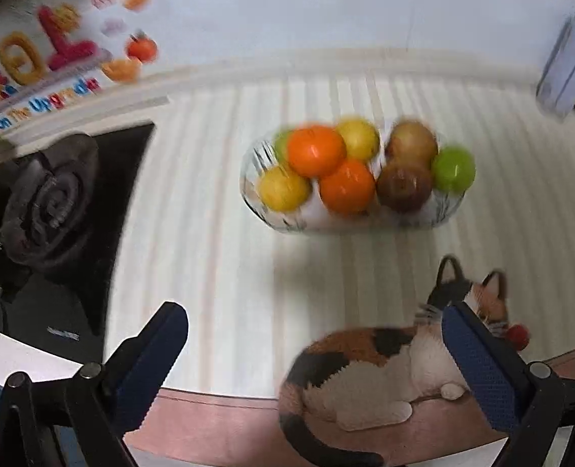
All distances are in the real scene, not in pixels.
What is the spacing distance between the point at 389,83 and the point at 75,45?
572 mm

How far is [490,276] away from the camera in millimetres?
313

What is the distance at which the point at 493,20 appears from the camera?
33.2cm

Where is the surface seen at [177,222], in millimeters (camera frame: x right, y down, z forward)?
(-148, -13, 397)

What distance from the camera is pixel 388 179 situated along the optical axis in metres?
0.31

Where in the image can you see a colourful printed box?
(28,67)

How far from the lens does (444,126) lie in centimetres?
41.2

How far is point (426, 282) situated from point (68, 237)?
19.99 inches

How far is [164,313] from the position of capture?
98 mm

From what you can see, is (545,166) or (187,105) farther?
(187,105)

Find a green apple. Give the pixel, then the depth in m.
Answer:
[453, 169], 0.303 m

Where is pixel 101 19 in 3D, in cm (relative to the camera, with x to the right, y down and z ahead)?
(-31.4, -33.6, 34.6)

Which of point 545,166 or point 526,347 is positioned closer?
point 526,347

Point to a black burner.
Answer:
[45, 204]

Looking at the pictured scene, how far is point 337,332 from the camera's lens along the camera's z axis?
12.45 inches

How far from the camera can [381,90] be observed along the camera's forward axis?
17.92 inches

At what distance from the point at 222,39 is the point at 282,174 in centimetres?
28.2

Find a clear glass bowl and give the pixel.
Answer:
(284, 219)

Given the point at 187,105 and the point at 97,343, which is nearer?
the point at 97,343

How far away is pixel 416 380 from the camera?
0.923 feet

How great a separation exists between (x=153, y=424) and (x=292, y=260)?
0.867 ft
